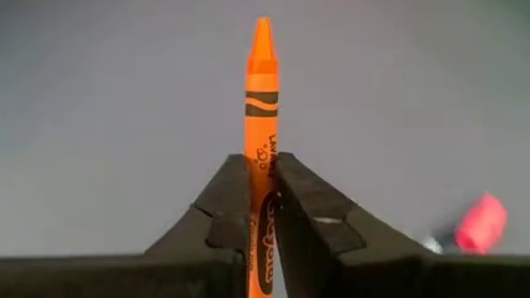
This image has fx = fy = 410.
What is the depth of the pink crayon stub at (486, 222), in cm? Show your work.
True size ≈ 2.4 cm
Opposite edges: (461, 247), (503, 206)
Size in the image = √((503 − 461)² + (247 − 206)²) = 59 px
Distance = focal length × true size / size in the image = 410 × 2.4 / 59 = 16.7 cm
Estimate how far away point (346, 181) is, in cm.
18.0
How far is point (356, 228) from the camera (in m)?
0.066
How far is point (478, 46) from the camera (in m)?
0.188
